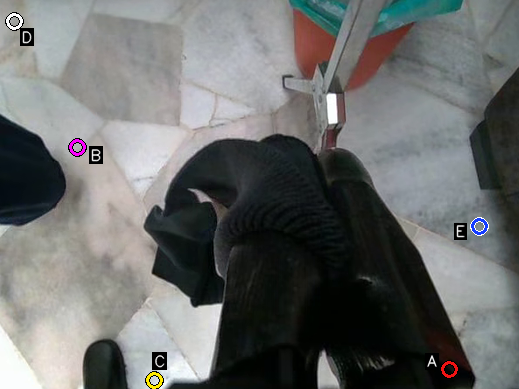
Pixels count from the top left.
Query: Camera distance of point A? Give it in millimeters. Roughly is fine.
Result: About 87 millimetres
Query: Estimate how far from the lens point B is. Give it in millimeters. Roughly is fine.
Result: About 739 millimetres
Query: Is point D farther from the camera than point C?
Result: Yes
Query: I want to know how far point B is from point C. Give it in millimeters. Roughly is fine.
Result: About 479 millimetres
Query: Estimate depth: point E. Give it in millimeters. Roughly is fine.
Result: About 710 millimetres
